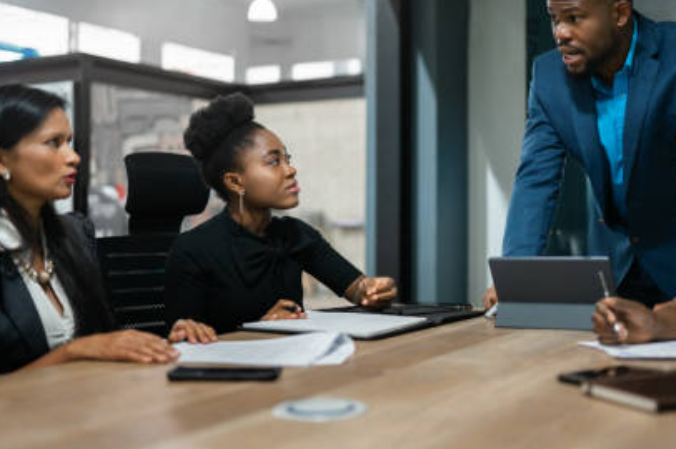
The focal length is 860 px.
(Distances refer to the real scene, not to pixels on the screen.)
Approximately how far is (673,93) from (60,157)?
155 centimetres

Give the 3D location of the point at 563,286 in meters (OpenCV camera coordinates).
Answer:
(0.46, 0.13, 1.73)

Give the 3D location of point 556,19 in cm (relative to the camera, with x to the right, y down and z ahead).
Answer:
(59, -55, 226)

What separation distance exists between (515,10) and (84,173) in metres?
2.78

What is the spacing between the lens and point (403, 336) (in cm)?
169

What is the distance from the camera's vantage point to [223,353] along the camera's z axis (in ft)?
4.70

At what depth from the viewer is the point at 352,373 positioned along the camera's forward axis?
1.28 m

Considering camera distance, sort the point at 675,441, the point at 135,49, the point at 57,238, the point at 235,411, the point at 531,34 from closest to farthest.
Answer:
the point at 675,441 → the point at 235,411 → the point at 57,238 → the point at 531,34 → the point at 135,49

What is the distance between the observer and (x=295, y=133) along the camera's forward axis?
658cm

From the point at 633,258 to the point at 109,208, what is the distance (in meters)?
4.55

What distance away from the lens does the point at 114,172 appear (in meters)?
6.26

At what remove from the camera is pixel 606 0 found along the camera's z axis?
7.29ft

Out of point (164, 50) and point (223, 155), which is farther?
point (164, 50)

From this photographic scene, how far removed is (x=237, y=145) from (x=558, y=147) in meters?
0.93

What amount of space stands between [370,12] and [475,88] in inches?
32.5

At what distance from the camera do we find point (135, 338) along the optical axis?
1439 millimetres

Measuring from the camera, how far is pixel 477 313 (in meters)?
2.05

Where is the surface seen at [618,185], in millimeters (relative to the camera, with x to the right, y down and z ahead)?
(794, -111, 2375)

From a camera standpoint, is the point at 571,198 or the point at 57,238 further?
the point at 571,198

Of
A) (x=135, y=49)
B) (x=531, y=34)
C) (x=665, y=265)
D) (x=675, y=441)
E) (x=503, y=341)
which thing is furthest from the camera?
(x=135, y=49)

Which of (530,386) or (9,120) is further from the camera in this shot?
(9,120)

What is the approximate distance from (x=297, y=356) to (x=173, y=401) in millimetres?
316

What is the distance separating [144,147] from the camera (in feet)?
20.7
